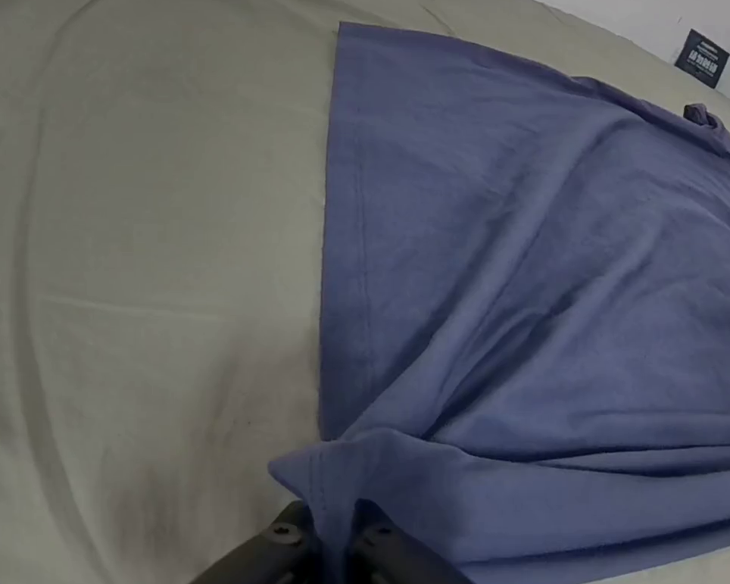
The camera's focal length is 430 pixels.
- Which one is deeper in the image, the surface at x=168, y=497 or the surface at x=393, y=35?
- the surface at x=393, y=35
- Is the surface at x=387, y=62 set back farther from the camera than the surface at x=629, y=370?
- yes
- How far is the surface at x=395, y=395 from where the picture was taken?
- 159 millimetres
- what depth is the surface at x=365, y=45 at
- 358 millimetres
